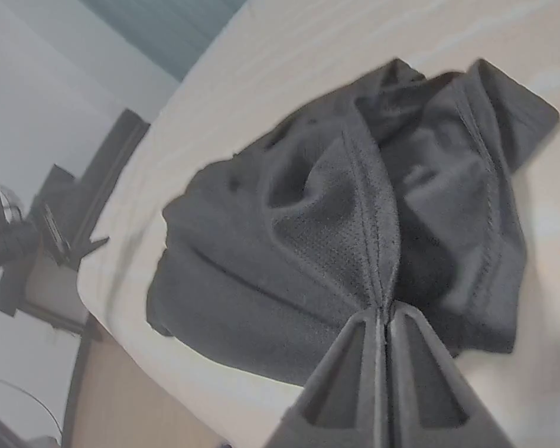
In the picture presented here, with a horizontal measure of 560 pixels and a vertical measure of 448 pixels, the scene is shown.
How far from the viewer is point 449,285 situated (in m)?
0.11

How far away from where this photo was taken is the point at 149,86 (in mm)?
2337

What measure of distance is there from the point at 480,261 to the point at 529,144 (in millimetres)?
58

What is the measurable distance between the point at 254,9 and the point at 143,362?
110.2 centimetres

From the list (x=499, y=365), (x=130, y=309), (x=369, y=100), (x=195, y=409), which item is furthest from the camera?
(x=130, y=309)

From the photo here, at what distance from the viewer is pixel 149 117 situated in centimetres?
235.8

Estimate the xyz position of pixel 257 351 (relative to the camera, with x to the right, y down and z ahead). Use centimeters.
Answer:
(-1.5, 7.2, 17.8)

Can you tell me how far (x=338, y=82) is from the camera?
0.867 feet

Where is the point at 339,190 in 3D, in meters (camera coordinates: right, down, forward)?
(0.026, -0.015, 0.135)

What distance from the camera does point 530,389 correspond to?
0.266 ft

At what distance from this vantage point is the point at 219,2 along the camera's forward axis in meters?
1.66

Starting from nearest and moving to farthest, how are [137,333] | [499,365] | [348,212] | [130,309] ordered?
1. [499,365]
2. [348,212]
3. [137,333]
4. [130,309]

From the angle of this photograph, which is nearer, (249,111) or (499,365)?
(499,365)

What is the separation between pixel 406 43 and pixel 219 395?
0.31m

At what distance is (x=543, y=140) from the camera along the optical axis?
0.10 metres

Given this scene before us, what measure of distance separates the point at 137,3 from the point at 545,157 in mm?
2550

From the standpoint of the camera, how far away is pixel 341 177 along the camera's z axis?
0.451 feet

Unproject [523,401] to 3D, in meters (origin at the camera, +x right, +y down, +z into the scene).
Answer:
(0.078, 0.069, 0.081)

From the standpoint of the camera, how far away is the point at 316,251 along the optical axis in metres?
0.13

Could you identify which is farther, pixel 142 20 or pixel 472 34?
pixel 142 20

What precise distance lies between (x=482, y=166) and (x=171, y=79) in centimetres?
279.3

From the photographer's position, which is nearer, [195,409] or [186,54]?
[195,409]
